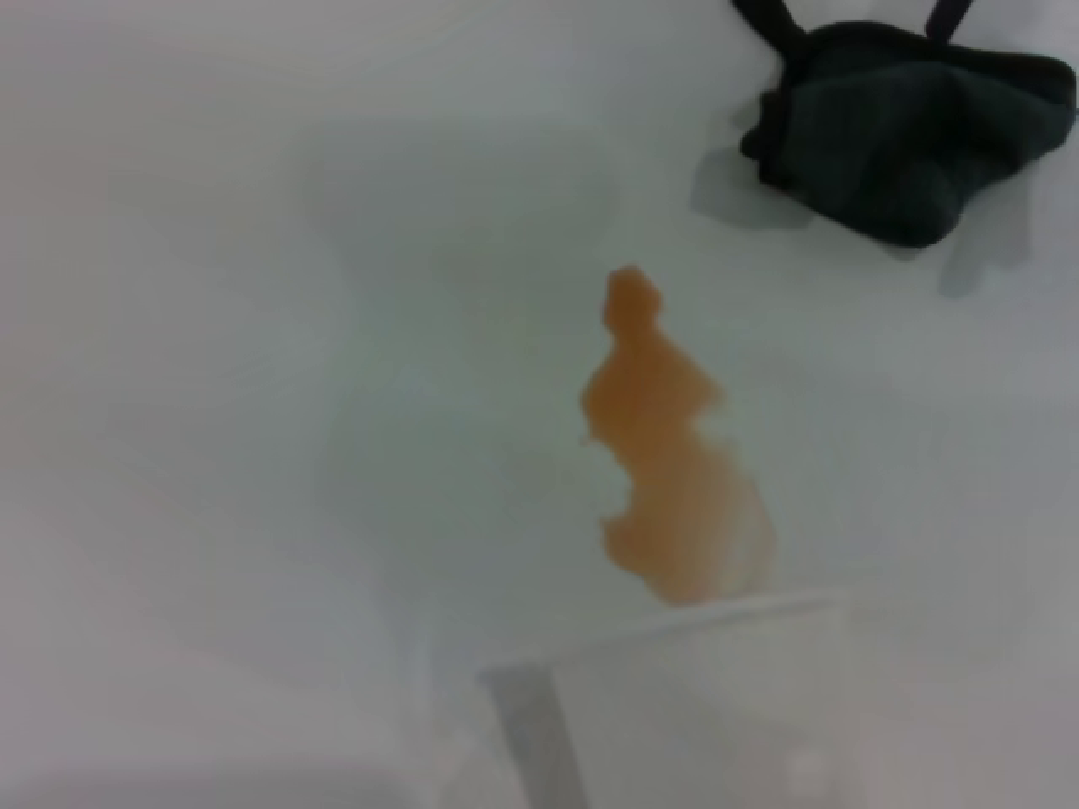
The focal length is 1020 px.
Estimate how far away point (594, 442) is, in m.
0.303
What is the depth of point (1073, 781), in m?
0.273
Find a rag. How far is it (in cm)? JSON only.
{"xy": [904, 144], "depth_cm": 34.2}
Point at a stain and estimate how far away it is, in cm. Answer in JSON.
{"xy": [665, 447], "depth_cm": 30.5}
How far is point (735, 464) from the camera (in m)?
0.305
